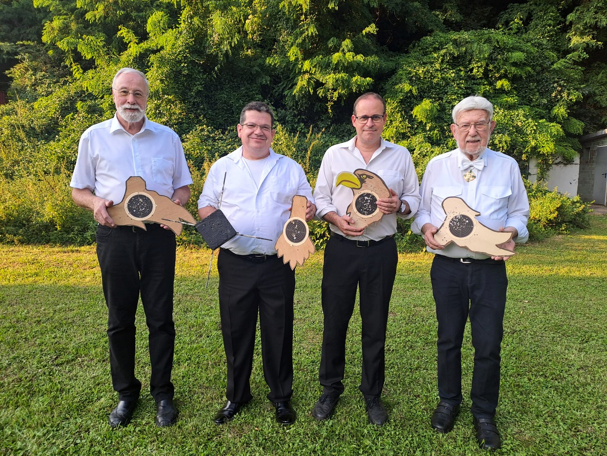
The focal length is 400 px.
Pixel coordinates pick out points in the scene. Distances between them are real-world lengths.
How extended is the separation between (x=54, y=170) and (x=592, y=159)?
19.9m

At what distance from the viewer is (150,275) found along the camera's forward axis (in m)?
2.74

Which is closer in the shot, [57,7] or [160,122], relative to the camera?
[160,122]

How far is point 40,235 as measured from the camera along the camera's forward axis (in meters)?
7.97

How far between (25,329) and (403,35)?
46.4ft

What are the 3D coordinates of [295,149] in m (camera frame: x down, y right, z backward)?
(-2.02, -0.21, -10.19)

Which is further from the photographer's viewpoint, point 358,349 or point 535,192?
point 535,192

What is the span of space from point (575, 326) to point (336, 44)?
31.7 feet

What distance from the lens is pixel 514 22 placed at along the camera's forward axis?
13.3 metres

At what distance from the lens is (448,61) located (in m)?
12.2

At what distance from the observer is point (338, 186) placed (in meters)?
2.90

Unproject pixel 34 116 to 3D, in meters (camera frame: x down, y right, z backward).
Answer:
(-3.60, -8.68, -12.77)

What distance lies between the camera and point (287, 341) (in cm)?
287

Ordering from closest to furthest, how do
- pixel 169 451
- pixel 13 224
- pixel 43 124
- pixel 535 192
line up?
pixel 169 451 < pixel 13 224 < pixel 535 192 < pixel 43 124

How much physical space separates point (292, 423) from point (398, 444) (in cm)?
74

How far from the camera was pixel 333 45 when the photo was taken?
11.5m

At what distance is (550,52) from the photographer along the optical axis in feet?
41.4

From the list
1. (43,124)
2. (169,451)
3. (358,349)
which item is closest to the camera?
(169,451)

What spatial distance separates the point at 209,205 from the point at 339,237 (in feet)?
3.14

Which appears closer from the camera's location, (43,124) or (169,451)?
(169,451)

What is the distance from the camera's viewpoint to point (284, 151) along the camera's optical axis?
938cm

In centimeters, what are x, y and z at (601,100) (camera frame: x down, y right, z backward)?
(-466, 1088, -1444)

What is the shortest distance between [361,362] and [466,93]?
35.9 feet
